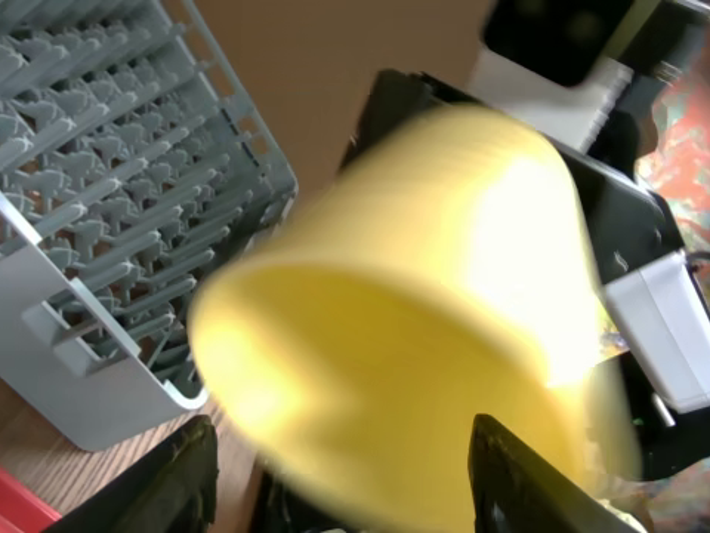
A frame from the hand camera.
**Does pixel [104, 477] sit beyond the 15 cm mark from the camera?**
yes

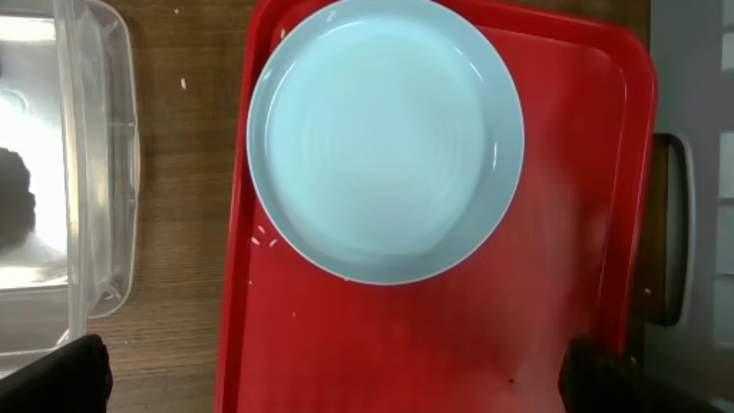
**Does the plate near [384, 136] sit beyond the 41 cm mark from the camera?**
no

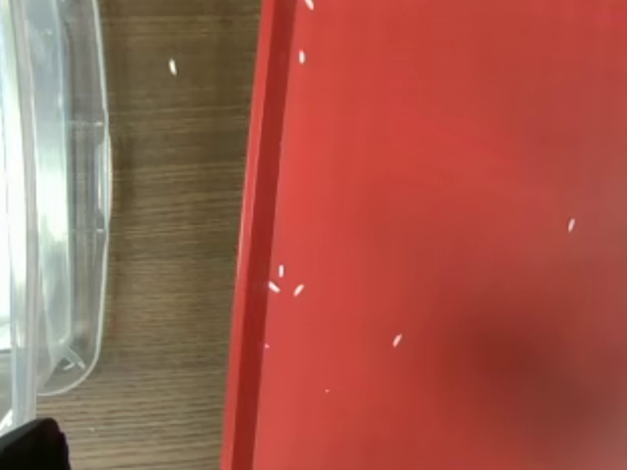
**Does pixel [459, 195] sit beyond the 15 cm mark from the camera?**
yes

